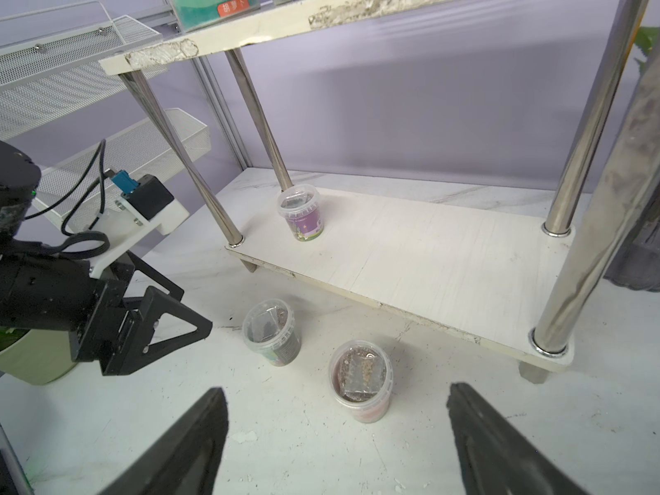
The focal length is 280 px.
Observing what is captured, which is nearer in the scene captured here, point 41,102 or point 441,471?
point 441,471

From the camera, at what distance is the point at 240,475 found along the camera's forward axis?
0.31 m

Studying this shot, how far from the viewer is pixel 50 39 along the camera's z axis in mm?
511

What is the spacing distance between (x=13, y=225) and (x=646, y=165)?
367 mm

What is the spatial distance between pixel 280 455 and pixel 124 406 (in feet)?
0.84

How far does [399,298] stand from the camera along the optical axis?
340mm

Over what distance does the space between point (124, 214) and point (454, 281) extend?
353 mm

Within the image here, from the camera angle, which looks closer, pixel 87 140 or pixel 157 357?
pixel 157 357

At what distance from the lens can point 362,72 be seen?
0.56 meters

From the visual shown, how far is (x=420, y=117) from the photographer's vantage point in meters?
0.56

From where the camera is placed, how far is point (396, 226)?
43.4 cm

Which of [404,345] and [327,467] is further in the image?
[404,345]

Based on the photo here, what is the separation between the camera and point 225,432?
10.0 centimetres

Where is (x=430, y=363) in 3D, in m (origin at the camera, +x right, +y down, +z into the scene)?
(0.125, 0.133, 0.342)

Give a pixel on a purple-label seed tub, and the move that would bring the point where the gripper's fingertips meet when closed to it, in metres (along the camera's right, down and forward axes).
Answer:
[300, 211], offset (-0.046, -0.099, 0.318)

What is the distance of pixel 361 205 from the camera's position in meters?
0.49

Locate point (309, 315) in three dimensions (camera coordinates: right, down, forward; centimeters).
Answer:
(-3.1, 9.9, 43.8)

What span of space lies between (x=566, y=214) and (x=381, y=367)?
0.913 feet

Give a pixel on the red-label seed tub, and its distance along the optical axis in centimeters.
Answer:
(360, 382), 28.9 centimeters
